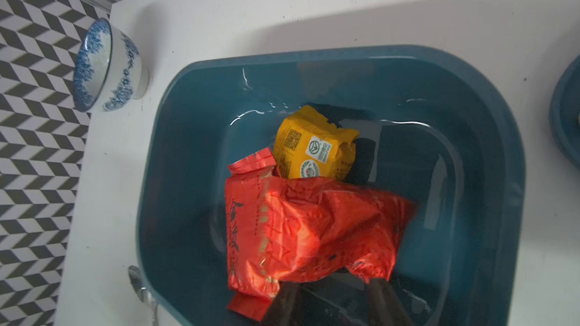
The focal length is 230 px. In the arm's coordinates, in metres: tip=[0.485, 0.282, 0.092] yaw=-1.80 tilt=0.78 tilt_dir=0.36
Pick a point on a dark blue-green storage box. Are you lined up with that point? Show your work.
Dark blue-green storage box: pixel (439, 147)
Spot straight below the gripper: (345, 265)
Error right in the image ≈ 0.046 m
Error up in the image ≈ 0.061 m
Image right, in the arm's axes = (cos(yaw), sin(yaw)) = (cos(-1.80), sin(-1.80)) = (-0.227, -0.974)
Image up, in the arm's axes = (-sin(yaw), cos(yaw)) = (0.974, -0.227)
Move = error right · image right + error up · image up = 0.046 · (-0.227, -0.974) + 0.061 · (0.974, -0.227) = (0.049, -0.059) m
Target = tip + move = (0.485, 0.282) + (0.049, -0.059) = (0.534, 0.223) m
Length of the move = √(0.049² + (-0.059)²) = 0.077 m
Lined up (within 0.02 m)? 0.077 ≥ 0.02, so no
